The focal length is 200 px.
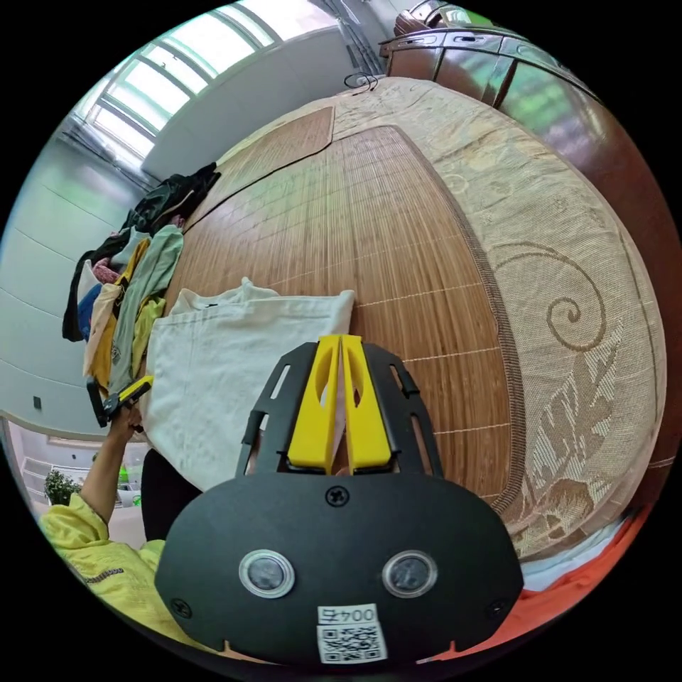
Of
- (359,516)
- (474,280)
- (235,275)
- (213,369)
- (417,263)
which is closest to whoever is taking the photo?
(359,516)

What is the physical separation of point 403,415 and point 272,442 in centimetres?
5.0

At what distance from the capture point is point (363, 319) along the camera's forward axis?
0.212 m

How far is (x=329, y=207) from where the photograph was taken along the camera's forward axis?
0.925ft

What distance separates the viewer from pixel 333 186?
0.294m

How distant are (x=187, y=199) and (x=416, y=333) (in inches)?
40.31

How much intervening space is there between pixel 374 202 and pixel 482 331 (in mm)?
234

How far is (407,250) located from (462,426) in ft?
0.640

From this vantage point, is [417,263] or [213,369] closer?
[417,263]

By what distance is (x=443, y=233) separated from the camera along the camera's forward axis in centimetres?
19.5

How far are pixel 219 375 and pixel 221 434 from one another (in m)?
0.089

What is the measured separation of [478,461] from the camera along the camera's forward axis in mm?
131

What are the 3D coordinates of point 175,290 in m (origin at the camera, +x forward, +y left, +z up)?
(0.452, 0.484, 0.161)

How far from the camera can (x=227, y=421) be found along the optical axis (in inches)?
9.51

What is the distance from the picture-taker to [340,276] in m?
0.238

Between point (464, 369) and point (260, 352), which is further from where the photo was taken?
point (260, 352)

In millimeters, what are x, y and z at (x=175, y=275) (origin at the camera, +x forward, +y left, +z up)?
(480, 520, 221)

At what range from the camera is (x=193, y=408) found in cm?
28.5

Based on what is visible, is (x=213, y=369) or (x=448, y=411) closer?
(x=448, y=411)

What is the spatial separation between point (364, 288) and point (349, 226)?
0.109 meters

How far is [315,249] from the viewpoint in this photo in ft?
0.880

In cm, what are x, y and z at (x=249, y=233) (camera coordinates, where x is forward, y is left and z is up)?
(35.0, 18.6, 23.2)

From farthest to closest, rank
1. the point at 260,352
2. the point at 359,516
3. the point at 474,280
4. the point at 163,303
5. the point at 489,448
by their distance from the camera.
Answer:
the point at 163,303
the point at 260,352
the point at 474,280
the point at 489,448
the point at 359,516
